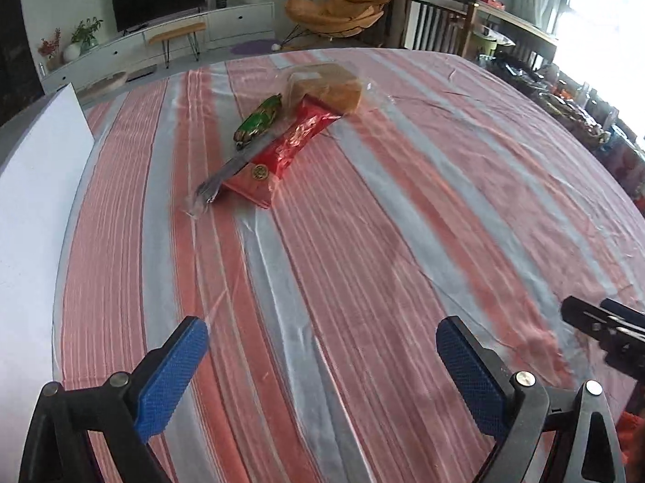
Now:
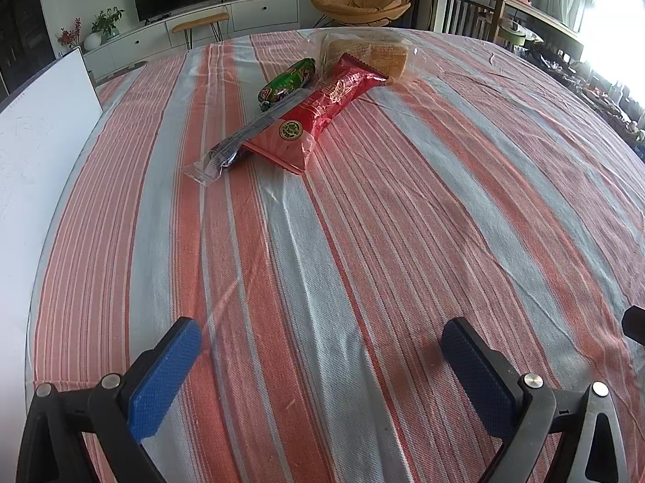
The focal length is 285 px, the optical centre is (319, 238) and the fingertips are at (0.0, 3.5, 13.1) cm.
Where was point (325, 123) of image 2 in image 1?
[287, 163]
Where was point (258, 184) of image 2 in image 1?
[235, 216]
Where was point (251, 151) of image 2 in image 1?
[229, 189]
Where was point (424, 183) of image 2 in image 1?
[365, 208]
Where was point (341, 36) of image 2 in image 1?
[303, 75]
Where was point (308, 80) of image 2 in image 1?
[275, 117]
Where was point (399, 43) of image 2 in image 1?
[355, 79]
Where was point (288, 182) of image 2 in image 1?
[259, 214]
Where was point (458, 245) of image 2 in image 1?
[389, 257]
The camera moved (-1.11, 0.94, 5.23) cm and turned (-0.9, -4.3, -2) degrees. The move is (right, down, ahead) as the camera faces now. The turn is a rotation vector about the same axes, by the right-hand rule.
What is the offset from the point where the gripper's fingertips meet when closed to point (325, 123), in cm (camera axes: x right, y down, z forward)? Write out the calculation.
Match in image 1: (287, 163)
Lens distortion: too large to triangulate
Estimated depth ≈ 17.6 cm
Right of the camera ≈ 0.4 cm
Down from the camera ≈ -7.6 cm
From the fingertips = (right, down, depth) − fingertips = (0.4, -7.6, 17.6) − (0.0, 3.5, 13.1) = (0.4, -11.1, 4.5) cm
Between the fingers? no
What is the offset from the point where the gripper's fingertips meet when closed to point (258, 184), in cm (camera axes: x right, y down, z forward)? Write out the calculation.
Match in image 1: (235, 216)
Lens distortion: small
Corrected for the turn = (235, 216) rotated by (0.9, 4.3, 2) degrees = (259, 209)
Shift in y = 209 − 184 = 25 px
Pixels from centre = 209 − 238 = -29 px
Depth = (focal length × move down − pixels from centre × move ahead) ÷ shift = (285 × 0.94 − (-29) × 5.23) ÷ 25 = (267.9 − (-151.67)) ÷ 25 = 419.57 ÷ 25 = 16.8 cm
Right of the camera ≈ -3.7 cm
Down from the camera ≈ -3.3 cm
From the fingertips = (right, down, depth) − fingertips = (-3.7, -3.3, 16.8) − (0.0, 3.5, 13.1) = (-3.7, -6.8, 3.7) cm
Between the fingers? no
